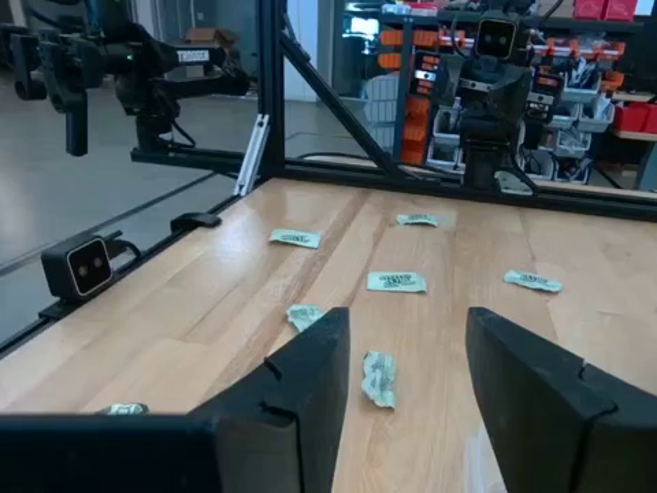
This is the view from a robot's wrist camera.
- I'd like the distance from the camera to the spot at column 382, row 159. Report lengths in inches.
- Around 29.3 inches
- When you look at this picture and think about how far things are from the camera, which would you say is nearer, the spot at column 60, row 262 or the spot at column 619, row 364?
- The spot at column 619, row 364
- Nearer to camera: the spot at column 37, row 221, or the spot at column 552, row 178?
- The spot at column 552, row 178
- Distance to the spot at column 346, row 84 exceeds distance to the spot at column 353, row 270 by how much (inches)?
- Around 187.2 inches
